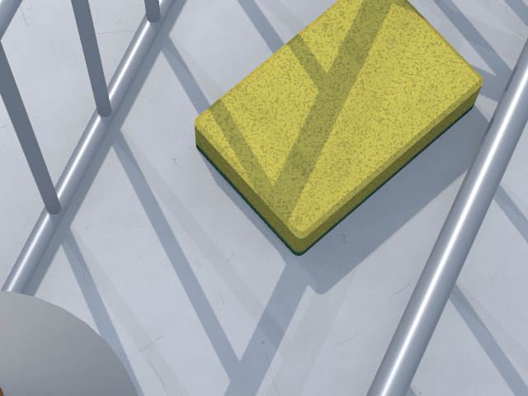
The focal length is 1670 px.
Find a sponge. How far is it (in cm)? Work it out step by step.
Pixel: (336, 115)
Opposite edges: (239, 195), (433, 27)
Span in the image = sqrt((433 - 239)**2 + (195 - 27)**2) = 257 px
Actual span ~ 10.6 cm
Distance from the camera = focal length * actual span / span in the image = 1670 * 10.6 / 257 = 68.9 cm
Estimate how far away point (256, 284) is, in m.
0.692
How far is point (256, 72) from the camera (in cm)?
68.4
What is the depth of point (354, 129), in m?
0.678
